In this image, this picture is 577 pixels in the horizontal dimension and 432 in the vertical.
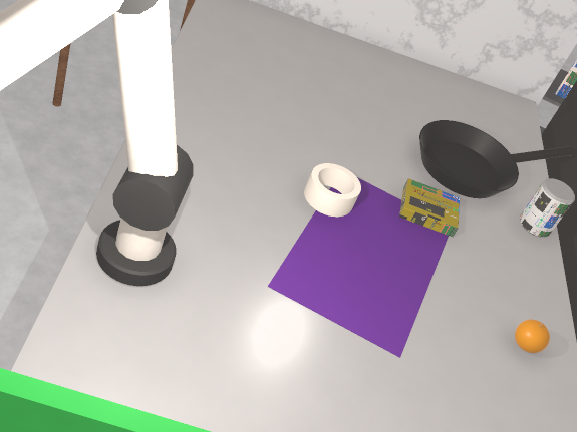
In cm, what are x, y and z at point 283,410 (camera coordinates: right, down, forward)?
(-0.8, 29.6, 126.2)

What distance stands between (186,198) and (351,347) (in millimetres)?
413

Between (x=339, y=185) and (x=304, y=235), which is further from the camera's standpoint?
(x=339, y=185)

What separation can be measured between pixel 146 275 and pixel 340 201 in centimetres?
44.2

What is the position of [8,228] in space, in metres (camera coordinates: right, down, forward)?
(-0.772, 0.033, 2.281)

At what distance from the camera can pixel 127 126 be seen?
118.0 cm

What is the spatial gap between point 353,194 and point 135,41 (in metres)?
0.65

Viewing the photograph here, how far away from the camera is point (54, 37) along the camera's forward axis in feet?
3.25

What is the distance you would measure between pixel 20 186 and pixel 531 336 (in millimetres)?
1555

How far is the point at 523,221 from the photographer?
178.6cm

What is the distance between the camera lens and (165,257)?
53.74 inches

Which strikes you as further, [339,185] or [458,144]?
[458,144]

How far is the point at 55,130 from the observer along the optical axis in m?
2.62

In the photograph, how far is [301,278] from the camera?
4.840 ft

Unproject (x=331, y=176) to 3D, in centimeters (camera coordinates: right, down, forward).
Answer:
(8.7, -7.9, 167.0)

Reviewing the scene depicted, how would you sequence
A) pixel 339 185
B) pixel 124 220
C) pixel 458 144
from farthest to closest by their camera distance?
pixel 458 144, pixel 339 185, pixel 124 220

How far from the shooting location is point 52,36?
3.239ft

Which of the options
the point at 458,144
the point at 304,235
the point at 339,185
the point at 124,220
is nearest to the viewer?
the point at 124,220

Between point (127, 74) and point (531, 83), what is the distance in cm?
138.5

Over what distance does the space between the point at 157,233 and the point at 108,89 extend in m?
1.67

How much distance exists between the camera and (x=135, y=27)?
1067 millimetres

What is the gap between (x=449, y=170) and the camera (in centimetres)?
185.4
